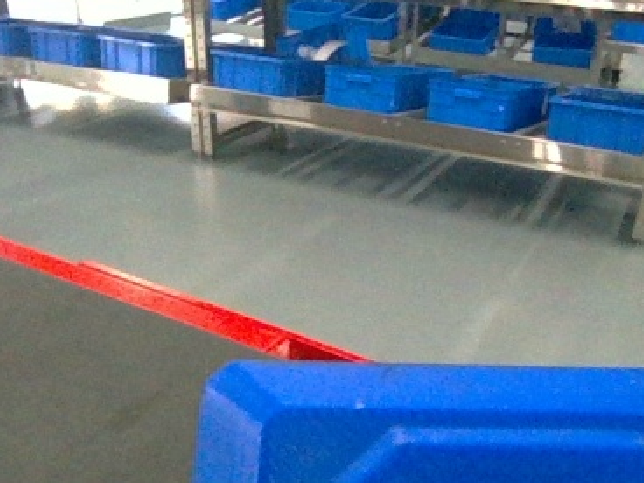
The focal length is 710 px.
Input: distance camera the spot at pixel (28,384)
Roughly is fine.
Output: From where the picture was taken, the spot at pixel (28,384) is about 46 centimetres away.
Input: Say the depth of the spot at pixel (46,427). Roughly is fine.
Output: Along the camera's viewing axis, the spot at pixel (46,427) is 42 centimetres out.
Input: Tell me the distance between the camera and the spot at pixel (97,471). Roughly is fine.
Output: The range from the camera to the spot at pixel (97,471) is 38 centimetres.
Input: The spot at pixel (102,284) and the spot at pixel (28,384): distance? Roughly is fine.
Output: The segment joining the spot at pixel (102,284) and the spot at pixel (28,384) has a length of 15 centimetres.
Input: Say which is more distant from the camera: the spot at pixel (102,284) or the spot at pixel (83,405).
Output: Given the spot at pixel (102,284) and the spot at pixel (83,405), the farther one from the lens is the spot at pixel (102,284).
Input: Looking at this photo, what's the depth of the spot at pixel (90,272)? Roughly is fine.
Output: Looking through the camera, the spot at pixel (90,272) is about 63 centimetres away.
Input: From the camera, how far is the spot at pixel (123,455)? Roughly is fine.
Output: Along the camera's viewing axis, the spot at pixel (123,455) is 40 centimetres out.
